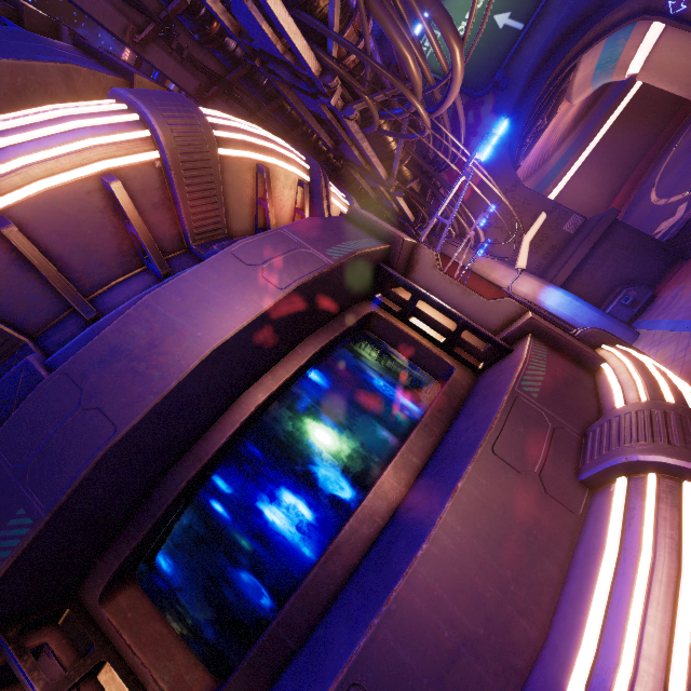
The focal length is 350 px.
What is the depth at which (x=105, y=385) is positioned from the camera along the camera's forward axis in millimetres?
2143

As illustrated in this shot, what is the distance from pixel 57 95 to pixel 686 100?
75671mm

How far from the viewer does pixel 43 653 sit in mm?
2342

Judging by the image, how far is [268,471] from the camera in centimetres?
262

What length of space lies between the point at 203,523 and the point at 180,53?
417 inches

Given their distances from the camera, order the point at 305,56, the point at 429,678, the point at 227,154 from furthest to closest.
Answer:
the point at 305,56 → the point at 227,154 → the point at 429,678

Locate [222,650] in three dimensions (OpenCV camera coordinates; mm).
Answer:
(-849, 2114, 2395)

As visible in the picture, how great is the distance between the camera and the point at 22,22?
580 cm

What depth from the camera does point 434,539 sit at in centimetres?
181

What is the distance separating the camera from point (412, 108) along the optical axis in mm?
7066

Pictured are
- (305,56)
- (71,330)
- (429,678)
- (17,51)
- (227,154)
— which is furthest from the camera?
(305,56)

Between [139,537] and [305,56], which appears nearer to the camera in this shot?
[139,537]

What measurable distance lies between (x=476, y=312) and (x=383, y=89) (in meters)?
7.35

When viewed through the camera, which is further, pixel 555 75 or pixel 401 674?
pixel 555 75

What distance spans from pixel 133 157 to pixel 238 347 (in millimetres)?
1824

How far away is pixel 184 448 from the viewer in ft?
8.07

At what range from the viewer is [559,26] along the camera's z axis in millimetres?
19234

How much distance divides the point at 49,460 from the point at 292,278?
1.89 meters

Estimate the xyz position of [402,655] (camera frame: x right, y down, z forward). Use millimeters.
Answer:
(265, 1451, 1615)

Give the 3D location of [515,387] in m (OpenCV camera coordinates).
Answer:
(1.24, 0.30, 2.52)

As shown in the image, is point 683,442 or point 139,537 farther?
point 139,537

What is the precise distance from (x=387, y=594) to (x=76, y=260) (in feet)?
10.4

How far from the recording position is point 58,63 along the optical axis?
432cm
